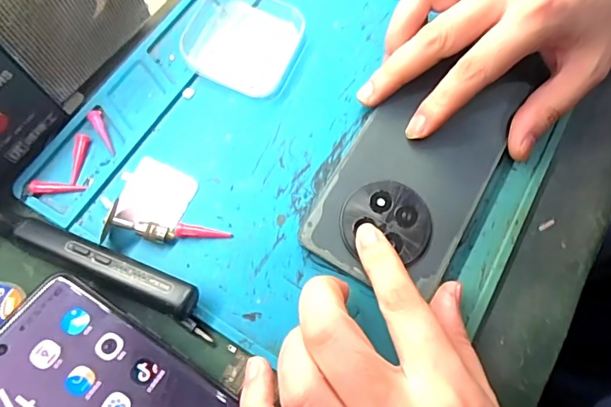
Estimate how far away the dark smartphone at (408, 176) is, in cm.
25.8
